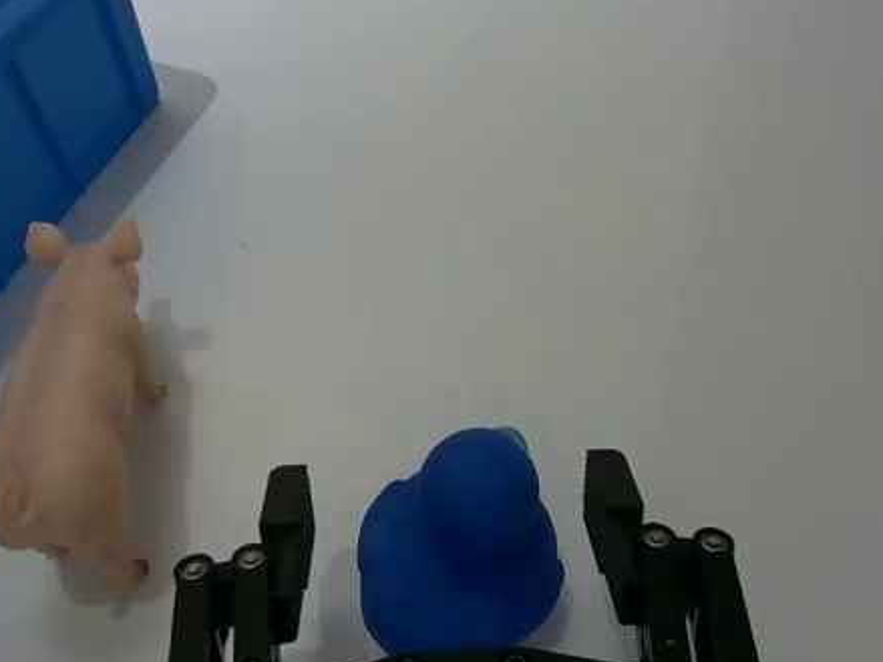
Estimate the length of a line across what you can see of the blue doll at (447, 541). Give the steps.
Physical span ~ 4.4 cm
Opposite edges: (356, 548), (556, 533)
Span in pixels = sqrt((556 - 356)**2 + (548 - 533)**2) = 201 px
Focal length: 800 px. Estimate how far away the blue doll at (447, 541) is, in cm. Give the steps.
Distance from the camera = focal length * physical span / span in pixels = 800 * 4.4 / 201 = 17.5 cm
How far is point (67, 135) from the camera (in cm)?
26.8
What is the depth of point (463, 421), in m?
0.222
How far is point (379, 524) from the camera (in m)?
0.171
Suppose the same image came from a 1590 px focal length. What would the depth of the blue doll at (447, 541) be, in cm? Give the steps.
Distance from the camera = focal length * physical span / span in pixels = 1590 * 4.4 / 201 = 34.8 cm
